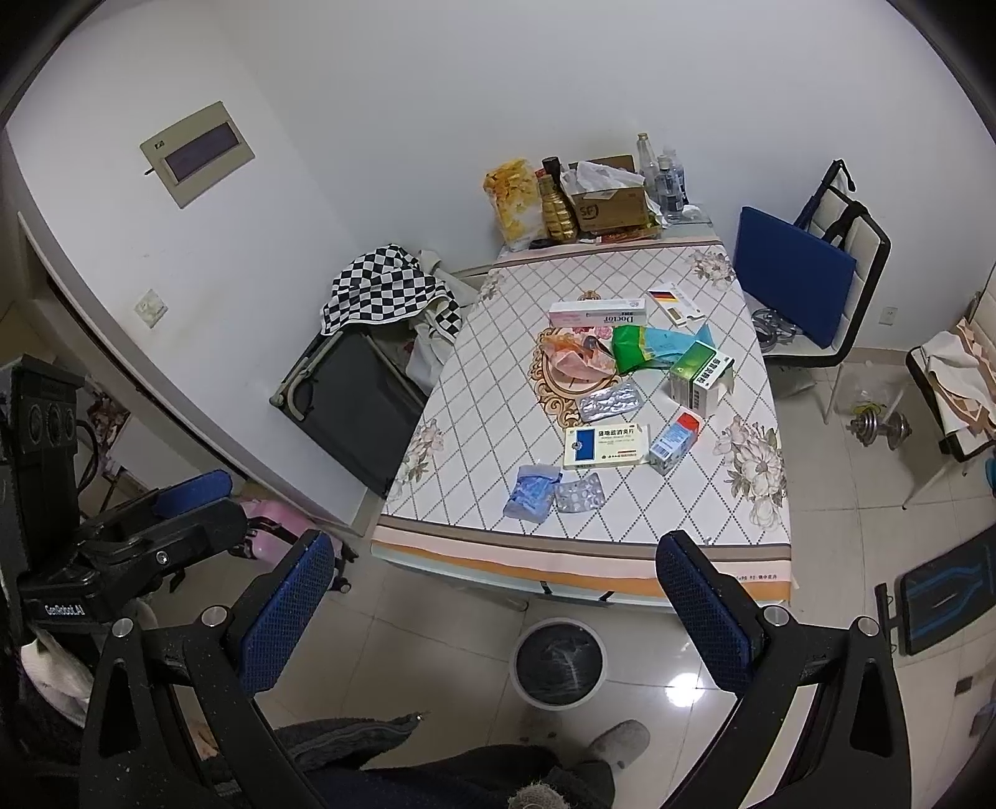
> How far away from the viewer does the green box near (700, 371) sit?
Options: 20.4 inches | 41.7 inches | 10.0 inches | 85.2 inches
20.4 inches
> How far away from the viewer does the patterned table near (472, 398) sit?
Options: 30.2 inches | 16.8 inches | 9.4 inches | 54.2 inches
30.2 inches
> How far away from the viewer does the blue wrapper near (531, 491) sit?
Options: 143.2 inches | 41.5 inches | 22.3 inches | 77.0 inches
22.3 inches
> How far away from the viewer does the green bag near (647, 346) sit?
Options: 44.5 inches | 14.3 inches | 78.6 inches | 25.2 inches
25.2 inches
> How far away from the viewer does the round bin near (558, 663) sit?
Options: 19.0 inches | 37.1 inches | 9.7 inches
37.1 inches
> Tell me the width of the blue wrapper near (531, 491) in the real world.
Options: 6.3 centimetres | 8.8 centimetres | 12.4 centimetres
6.3 centimetres
